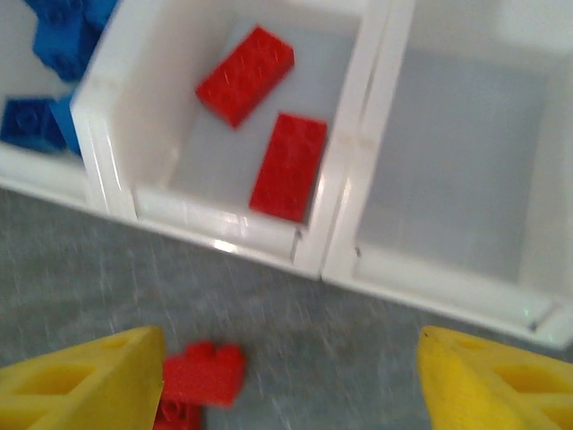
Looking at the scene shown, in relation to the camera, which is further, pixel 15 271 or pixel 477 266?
pixel 15 271

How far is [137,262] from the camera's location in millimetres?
223

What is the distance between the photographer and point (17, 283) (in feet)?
0.741

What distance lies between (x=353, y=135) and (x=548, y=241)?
0.400 ft

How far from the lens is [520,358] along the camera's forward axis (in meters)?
0.072

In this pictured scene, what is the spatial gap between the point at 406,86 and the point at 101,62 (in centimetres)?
18.2

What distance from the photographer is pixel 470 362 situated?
0.070m

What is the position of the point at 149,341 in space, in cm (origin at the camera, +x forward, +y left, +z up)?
(8.4, 3.4, -3.1)

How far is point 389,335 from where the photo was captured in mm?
201

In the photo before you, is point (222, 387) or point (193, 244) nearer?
point (222, 387)

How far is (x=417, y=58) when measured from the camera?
238 mm

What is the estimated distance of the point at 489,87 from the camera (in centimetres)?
22.9

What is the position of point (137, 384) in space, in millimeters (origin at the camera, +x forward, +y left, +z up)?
(78, 34, -39)

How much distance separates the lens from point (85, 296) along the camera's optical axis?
0.723 ft

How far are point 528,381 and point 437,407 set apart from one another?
0.071 feet

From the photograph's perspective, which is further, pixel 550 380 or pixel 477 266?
pixel 477 266

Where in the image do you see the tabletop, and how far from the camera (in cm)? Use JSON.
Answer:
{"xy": [107, 287], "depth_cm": 22.1}

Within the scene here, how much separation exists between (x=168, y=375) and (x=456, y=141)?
0.216 m
